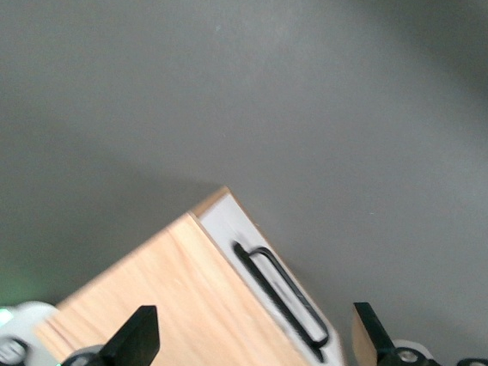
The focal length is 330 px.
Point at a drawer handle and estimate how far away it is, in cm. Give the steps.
Location: (245, 256)
Endpoints: (251, 250), (324, 344)
Size in pixels = √((324 - 251)² + (344 - 250)²) = 119 px
True size ≈ 16.6 cm
Distance = focal length × true size / size in pixels = 330 × 16.6 / 119 = 46.0 cm
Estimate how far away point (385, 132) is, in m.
0.55
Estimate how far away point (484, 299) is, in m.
0.59
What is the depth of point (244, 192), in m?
0.58
